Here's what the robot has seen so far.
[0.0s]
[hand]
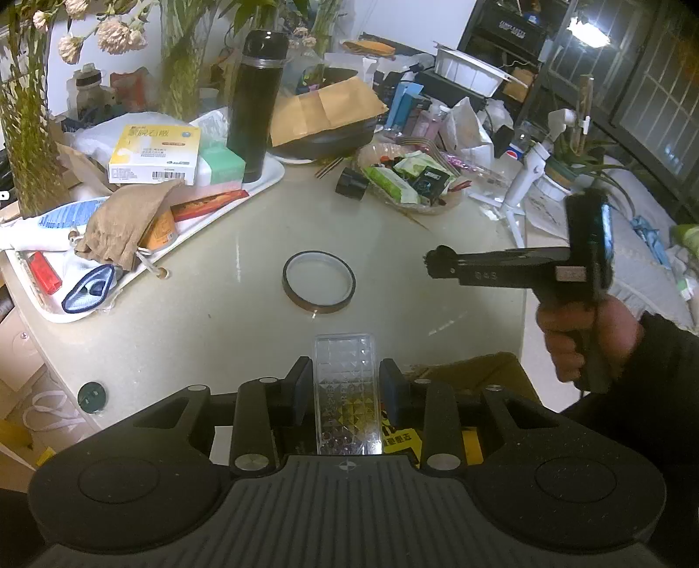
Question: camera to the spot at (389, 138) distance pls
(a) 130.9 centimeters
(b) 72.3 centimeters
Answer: (b) 72.3 centimeters

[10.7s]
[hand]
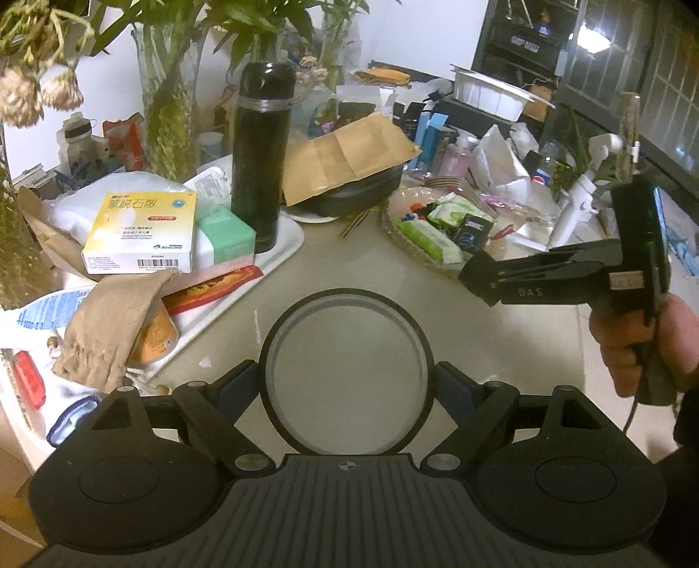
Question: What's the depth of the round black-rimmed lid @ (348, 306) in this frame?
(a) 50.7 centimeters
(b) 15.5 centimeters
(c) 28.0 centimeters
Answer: (b) 15.5 centimeters

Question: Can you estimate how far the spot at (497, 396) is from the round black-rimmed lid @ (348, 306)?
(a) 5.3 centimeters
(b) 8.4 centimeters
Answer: (b) 8.4 centimeters

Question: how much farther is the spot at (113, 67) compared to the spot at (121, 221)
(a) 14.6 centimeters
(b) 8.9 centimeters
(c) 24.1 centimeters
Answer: (c) 24.1 centimeters

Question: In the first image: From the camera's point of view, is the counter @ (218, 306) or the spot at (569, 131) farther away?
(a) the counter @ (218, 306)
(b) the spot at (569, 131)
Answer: (b) the spot at (569, 131)

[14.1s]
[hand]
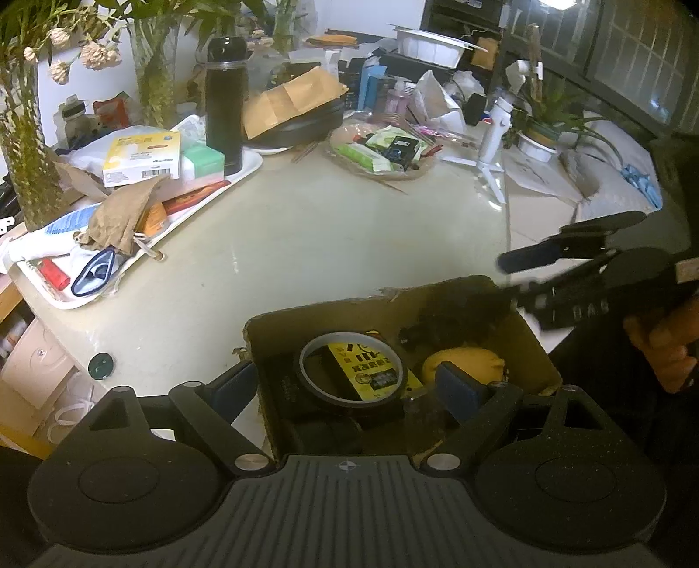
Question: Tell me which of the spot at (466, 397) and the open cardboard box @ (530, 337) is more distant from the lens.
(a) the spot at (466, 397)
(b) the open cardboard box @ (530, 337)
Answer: (b) the open cardboard box @ (530, 337)

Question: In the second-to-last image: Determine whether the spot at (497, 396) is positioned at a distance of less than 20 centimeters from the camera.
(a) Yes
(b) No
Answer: (a) Yes

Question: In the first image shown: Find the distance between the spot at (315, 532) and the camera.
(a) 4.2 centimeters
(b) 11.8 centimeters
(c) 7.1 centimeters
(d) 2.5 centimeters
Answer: (a) 4.2 centimeters

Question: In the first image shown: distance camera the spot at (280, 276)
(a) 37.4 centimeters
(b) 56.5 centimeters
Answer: (a) 37.4 centimeters

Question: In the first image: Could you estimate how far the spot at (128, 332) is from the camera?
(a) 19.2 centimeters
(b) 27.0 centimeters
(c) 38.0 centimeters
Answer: (b) 27.0 centimeters

